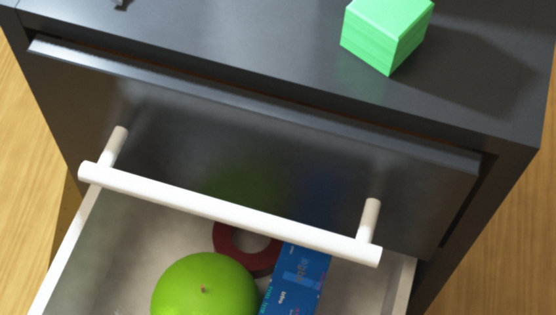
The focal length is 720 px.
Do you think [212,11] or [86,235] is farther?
[86,235]

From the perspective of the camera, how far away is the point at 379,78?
0.34m

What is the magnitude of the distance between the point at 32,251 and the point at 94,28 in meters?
0.57

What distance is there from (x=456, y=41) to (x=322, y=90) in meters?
0.07

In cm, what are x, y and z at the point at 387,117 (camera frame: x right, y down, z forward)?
(5.1, -1.9, 33.6)

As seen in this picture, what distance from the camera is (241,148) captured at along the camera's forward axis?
379 mm

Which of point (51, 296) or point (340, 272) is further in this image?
point (340, 272)

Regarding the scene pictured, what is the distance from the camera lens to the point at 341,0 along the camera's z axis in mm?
359

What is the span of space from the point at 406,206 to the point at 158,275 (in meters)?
0.24

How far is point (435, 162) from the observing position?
33.5 centimetres

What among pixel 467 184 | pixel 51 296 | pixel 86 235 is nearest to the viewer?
pixel 467 184

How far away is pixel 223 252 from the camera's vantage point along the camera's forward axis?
0.54 metres

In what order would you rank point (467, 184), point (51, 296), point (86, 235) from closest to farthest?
point (467, 184)
point (51, 296)
point (86, 235)

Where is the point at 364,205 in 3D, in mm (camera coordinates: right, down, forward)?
(47, 26, 392)

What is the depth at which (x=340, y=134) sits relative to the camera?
340mm

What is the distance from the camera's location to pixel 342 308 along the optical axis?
21.47 inches

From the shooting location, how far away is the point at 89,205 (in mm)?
483

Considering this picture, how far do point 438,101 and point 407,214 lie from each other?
7.8cm

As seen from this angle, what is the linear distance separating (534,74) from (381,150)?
81 mm

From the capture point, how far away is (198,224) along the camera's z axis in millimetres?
575

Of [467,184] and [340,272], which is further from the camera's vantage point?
[340,272]

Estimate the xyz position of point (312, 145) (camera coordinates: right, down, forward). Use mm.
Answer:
(17, -6, 354)

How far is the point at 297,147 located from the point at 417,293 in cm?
19.9
